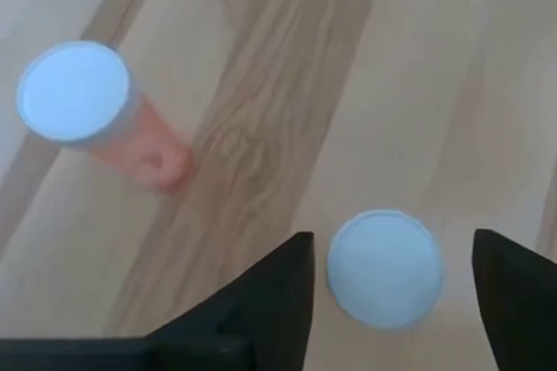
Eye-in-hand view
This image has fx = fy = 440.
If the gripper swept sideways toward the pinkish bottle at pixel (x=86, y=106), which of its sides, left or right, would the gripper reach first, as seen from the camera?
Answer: right
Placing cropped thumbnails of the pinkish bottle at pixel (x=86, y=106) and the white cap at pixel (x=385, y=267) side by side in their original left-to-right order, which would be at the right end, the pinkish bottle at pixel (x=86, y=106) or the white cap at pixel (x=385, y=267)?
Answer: the white cap
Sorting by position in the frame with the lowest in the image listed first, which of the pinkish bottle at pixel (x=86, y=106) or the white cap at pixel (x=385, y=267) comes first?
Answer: the white cap
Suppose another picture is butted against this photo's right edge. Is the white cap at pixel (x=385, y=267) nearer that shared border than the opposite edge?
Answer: yes
